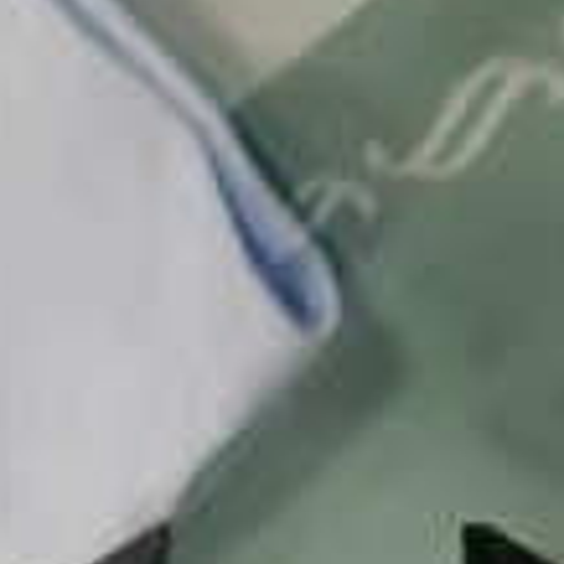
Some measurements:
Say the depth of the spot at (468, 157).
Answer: Somewhere near 16.6cm.
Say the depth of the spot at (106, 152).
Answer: Somewhere near 21.7cm.
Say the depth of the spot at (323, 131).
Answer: Somewhere near 18.1cm.
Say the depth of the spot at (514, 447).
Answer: Somewhere near 18.7cm.
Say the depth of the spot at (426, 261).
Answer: Somewhere near 18.1cm.
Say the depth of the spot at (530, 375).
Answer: Somewhere near 17.8cm.
